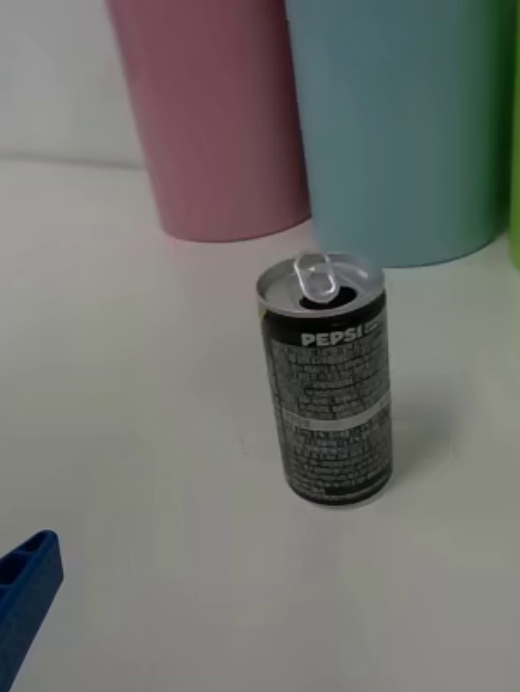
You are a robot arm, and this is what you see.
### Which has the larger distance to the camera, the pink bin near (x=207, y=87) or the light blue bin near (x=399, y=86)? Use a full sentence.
Checking the pink bin near (x=207, y=87) against the light blue bin near (x=399, y=86), the farther from the camera turns out to be the pink bin.

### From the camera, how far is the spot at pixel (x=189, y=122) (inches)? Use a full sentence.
The spot at pixel (x=189, y=122) has a depth from the camera of 21.0 in.

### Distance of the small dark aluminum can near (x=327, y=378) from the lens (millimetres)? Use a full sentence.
The small dark aluminum can near (x=327, y=378) appears at a camera distance of 263 mm.

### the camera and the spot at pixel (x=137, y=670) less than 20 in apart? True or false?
true

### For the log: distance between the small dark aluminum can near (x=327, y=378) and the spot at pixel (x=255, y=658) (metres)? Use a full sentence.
The distance of the small dark aluminum can near (x=327, y=378) from the spot at pixel (x=255, y=658) is about 0.108 m.

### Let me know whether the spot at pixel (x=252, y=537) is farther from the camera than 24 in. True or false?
false

